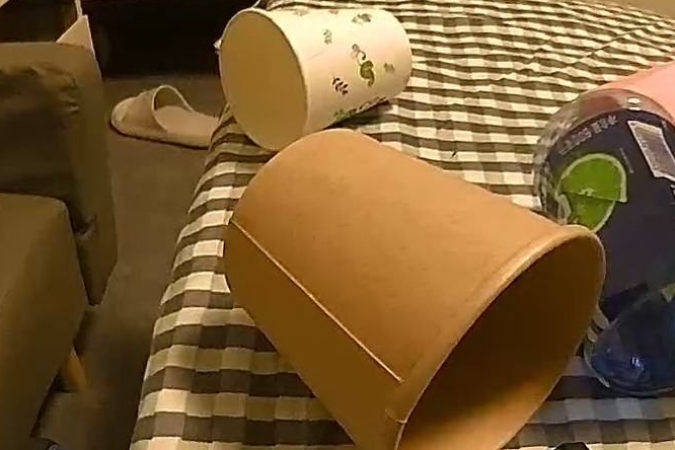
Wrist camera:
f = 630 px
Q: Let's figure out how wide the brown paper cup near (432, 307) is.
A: The width of the brown paper cup near (432, 307) is 71 millimeters.
